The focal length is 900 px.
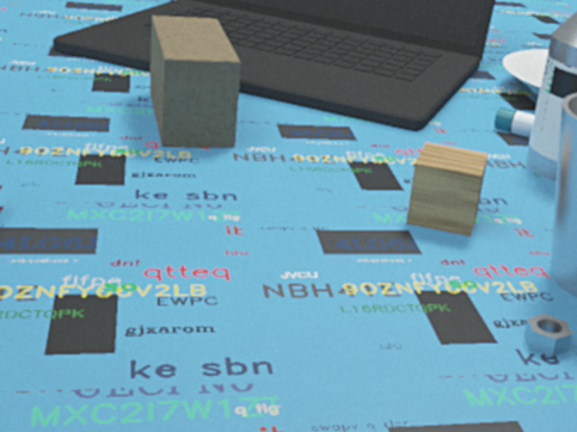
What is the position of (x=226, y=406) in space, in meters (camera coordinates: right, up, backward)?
(-0.024, -0.076, -0.367)

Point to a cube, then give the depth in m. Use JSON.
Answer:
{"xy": [447, 188], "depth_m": 0.517}

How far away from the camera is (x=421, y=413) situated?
371 millimetres

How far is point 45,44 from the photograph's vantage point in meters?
0.806

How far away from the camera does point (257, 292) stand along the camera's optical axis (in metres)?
0.449

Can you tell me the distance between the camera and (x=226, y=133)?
0.615 metres

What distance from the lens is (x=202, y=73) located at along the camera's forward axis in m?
0.593

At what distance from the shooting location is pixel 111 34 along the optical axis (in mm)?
811

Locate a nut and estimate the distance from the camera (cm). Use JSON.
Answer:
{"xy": [548, 335], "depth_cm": 41.3}

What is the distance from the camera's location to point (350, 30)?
35.65 inches

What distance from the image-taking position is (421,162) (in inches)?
20.44
